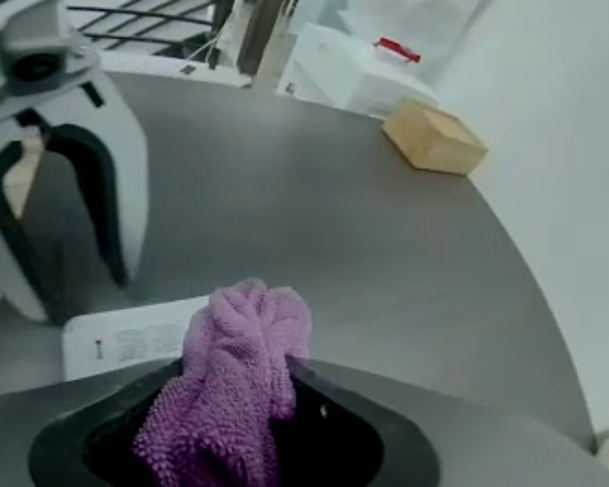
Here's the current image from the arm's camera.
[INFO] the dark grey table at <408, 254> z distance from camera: 34.5 cm
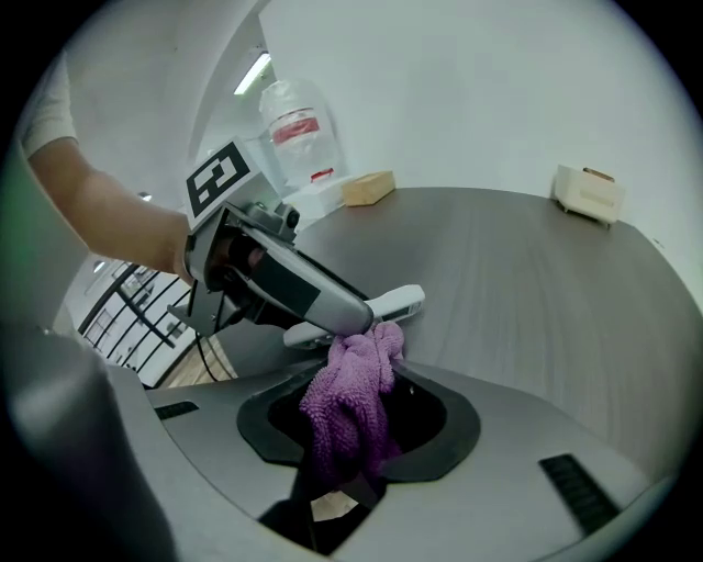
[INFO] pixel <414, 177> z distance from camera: 60.1 cm
